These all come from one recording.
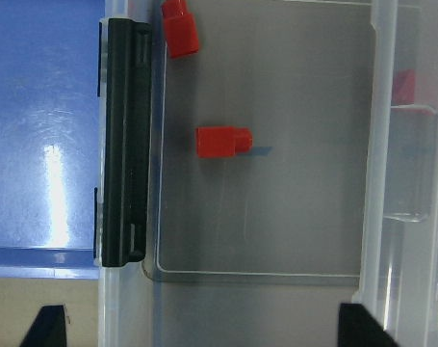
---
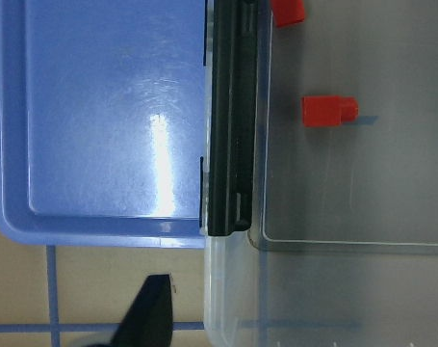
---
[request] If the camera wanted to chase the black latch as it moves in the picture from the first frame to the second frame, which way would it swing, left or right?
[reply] right
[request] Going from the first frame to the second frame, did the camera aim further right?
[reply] no
